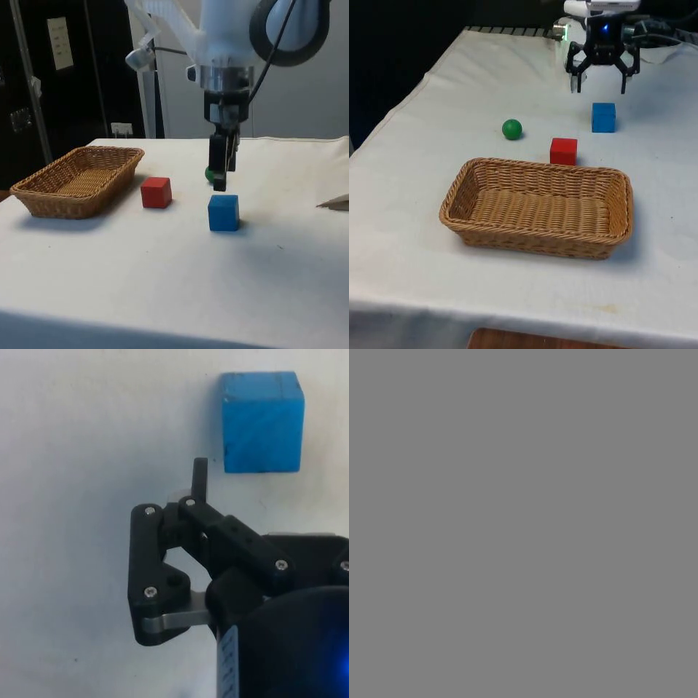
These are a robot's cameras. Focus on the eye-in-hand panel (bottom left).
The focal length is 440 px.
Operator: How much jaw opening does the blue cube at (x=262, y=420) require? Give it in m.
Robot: The blue cube at (x=262, y=420): about 0.048 m.
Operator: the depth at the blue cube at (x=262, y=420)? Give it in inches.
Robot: Looks like 10.4 in.
